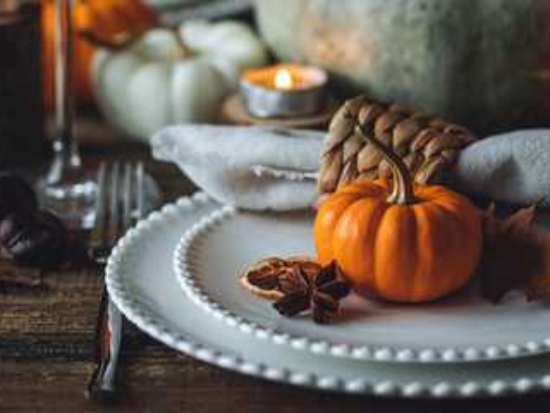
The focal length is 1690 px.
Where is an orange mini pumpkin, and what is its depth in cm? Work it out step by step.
Pixel: (399, 234)
Endpoints: (318, 210), (480, 258)
Apparent size = √((480 - 318)² + (258 - 210)²) = 169 px
Real size ≈ 6.9 cm
Distance from the camera = focal length × real size / apparent size = 1690 × 6.9 / 169 = 69.0 cm
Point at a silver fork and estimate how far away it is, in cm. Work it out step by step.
Pixel: (103, 236)
Endpoints: (98, 400), (124, 164)
Apparent size = √((124 - 98)² + (400 - 164)²) = 237 px
Real size ≈ 11.5 cm
Distance from the camera = focal length × real size / apparent size = 1690 × 11.5 / 237 = 82.0 cm
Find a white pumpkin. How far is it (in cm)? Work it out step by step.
Pixel: (174, 74)
Endpoints: (97, 102), (260, 42)
Apparent size = √((260 - 97)² + (102 - 42)²) = 174 px
Real size ≈ 9.6 cm
Distance from the camera = focal length × real size / apparent size = 1690 × 9.6 / 174 = 93.2 cm
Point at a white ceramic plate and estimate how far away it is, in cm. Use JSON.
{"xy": [360, 376], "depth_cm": 65.5}
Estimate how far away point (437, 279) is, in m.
0.69
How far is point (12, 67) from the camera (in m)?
0.89
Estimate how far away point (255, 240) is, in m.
0.77
